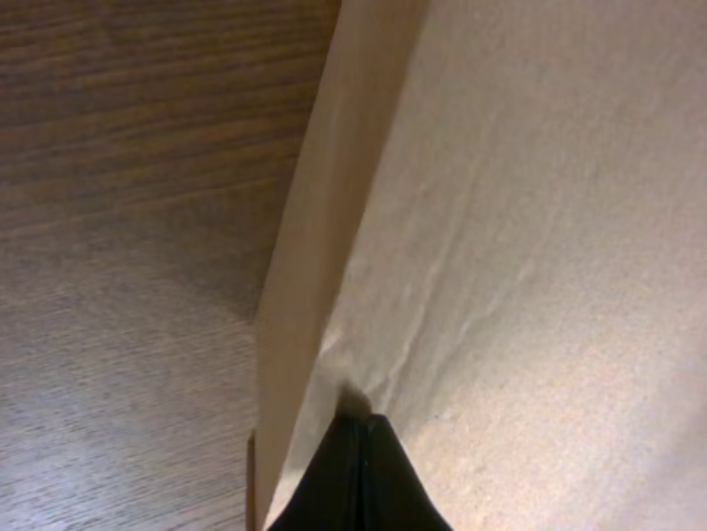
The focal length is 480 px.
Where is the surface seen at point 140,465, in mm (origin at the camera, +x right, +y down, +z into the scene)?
(-91, 85, 206)

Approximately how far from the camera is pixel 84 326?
0.181m

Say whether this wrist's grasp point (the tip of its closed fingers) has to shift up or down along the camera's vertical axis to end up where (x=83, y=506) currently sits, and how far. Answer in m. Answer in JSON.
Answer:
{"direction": "down", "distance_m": 0.070}

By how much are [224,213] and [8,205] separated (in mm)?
70

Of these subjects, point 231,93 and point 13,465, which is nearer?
point 231,93

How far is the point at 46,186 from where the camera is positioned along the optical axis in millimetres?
163

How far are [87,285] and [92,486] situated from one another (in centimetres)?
9.2

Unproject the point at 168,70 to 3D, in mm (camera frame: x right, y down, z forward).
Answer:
(-61, -64, 158)

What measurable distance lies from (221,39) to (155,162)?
0.155ft

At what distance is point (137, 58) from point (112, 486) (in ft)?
0.566

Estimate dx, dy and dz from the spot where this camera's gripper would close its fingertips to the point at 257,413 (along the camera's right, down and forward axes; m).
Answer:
(-0.043, 0.030, 0.112)

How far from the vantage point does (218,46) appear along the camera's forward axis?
0.159m

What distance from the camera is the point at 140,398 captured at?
0.641ft

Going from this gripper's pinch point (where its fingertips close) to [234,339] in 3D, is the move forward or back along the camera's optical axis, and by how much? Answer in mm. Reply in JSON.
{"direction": "forward", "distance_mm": 100}

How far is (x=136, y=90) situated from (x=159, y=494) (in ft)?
0.553

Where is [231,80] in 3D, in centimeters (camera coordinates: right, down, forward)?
(-4.1, -6.3, 16.3)

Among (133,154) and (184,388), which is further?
(184,388)

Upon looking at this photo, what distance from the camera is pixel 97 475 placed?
20.3 centimetres

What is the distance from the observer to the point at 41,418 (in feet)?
0.622

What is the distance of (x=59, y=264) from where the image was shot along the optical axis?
17.2 centimetres

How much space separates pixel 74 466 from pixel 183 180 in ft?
0.424

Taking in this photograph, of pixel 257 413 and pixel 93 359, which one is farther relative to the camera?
pixel 257 413

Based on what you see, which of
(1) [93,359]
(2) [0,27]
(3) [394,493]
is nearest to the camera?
(3) [394,493]

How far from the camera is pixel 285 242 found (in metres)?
0.168

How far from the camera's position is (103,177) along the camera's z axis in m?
0.165

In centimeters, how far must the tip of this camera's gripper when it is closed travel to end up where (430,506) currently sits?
3.6

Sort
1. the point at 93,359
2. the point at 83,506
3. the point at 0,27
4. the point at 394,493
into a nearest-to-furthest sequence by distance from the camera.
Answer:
the point at 394,493 < the point at 0,27 < the point at 93,359 < the point at 83,506
